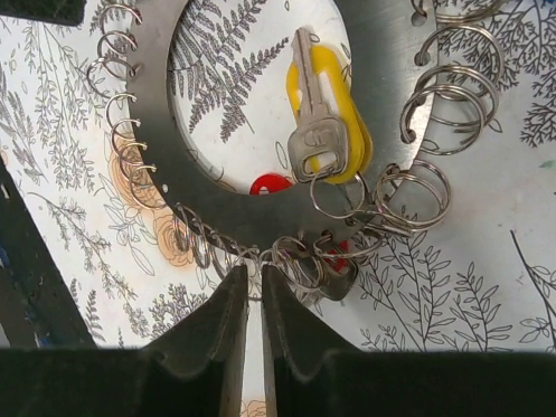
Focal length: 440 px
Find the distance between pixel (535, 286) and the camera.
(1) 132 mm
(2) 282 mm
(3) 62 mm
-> (1) 132 mm
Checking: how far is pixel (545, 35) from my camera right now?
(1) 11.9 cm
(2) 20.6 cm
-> (1) 11.9 cm
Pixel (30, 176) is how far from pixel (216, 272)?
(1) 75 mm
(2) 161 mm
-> (2) 161 mm
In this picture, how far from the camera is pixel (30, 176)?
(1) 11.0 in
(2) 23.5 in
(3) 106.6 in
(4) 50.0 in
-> (1) 11.0 in
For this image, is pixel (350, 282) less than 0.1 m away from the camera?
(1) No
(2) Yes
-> (1) No
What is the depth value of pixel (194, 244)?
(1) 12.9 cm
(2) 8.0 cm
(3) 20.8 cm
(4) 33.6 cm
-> (3) 20.8 cm
